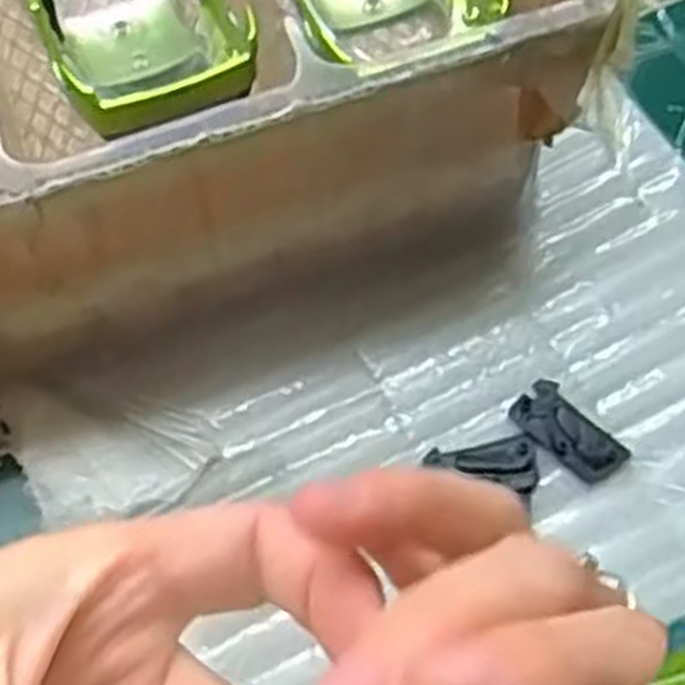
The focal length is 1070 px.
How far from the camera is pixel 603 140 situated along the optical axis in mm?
374

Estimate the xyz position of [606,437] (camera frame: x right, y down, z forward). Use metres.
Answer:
(0.078, 0.028, 0.327)

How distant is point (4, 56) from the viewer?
31.9 centimetres

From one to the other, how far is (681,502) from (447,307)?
9.0 cm

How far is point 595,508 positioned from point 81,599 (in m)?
0.189

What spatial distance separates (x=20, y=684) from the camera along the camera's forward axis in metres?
0.161

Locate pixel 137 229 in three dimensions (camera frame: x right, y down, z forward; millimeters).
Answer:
(-53, -29, 270)

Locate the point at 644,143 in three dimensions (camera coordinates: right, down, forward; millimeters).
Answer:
(104, -69, 375)

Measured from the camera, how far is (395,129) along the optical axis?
0.898 ft

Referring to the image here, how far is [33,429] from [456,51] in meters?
0.165

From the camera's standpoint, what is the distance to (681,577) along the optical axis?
315 mm

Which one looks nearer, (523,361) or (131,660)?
(131,660)

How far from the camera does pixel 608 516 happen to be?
0.321m

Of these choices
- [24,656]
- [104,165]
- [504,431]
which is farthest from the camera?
[504,431]

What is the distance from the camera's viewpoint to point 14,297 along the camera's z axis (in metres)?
0.276

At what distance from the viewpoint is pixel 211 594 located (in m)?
0.181

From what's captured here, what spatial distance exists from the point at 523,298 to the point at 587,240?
0.032 m

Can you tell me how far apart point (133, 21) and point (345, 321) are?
0.375 feet

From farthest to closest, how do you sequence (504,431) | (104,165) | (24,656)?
(504,431) > (104,165) > (24,656)

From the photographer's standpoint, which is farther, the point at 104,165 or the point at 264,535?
the point at 104,165

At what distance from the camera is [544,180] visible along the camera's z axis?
14.31 inches

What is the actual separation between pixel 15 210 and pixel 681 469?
0.672ft

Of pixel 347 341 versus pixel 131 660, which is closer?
pixel 131 660
